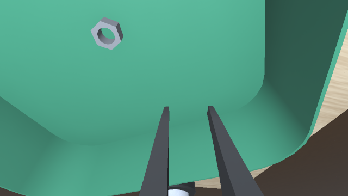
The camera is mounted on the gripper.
**Question:** Compared with the jaws, is the bin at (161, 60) on the left or the right? Reply in plain English.
**Answer:** Pretty sure it's left.

**Question:** how much further does the gripper need to advance to be level with the bin
Reply in plain English.
**Answer:** That'd be 6.0 cm.

